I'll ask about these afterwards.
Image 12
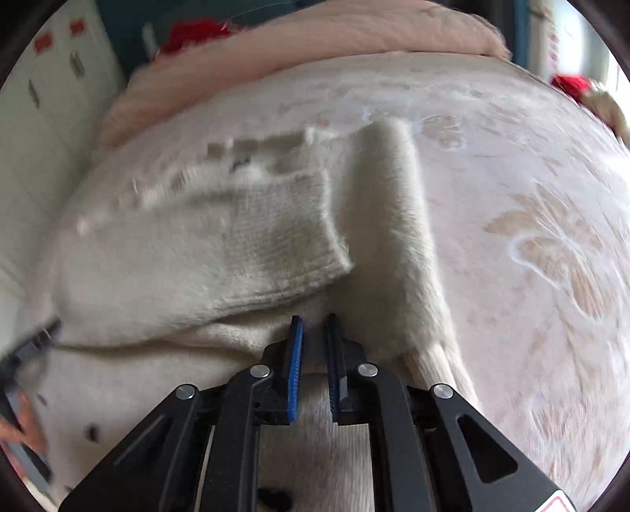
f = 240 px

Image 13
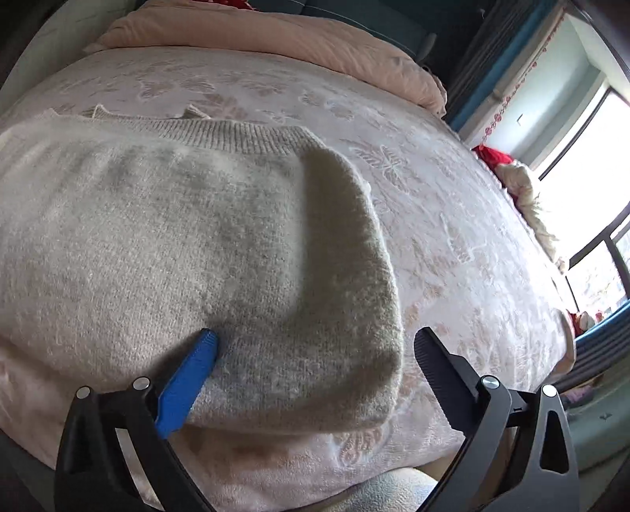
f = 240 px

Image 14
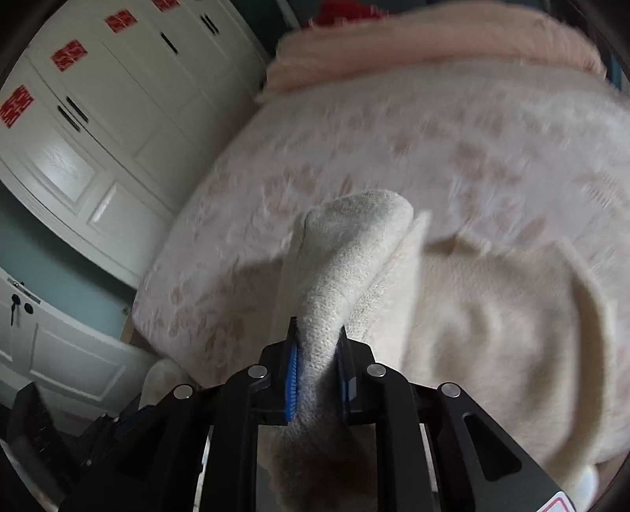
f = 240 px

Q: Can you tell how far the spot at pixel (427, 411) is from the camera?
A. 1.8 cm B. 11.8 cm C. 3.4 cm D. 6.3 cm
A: D
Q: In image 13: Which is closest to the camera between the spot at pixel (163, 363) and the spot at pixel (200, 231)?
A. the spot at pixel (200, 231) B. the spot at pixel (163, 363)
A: B
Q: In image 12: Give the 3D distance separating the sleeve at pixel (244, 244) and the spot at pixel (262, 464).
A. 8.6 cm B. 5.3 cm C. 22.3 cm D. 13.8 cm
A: D
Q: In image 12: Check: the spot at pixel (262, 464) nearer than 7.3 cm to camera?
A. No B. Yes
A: A
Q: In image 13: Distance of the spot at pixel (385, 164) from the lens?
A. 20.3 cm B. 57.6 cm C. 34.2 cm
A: C
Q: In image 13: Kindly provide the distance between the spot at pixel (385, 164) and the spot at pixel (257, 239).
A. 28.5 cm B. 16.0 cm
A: A
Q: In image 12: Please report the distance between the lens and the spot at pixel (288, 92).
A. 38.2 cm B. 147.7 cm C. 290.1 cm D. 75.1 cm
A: A
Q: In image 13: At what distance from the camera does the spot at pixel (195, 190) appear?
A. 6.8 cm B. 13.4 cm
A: B
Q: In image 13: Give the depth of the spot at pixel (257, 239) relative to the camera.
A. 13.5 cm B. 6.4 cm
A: A
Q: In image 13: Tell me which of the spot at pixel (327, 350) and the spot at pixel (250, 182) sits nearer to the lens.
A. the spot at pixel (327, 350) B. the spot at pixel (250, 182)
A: A
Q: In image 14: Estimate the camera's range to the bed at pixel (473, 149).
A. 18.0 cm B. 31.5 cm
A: B
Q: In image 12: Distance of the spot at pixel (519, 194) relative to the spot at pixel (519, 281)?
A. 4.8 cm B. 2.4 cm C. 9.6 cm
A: C
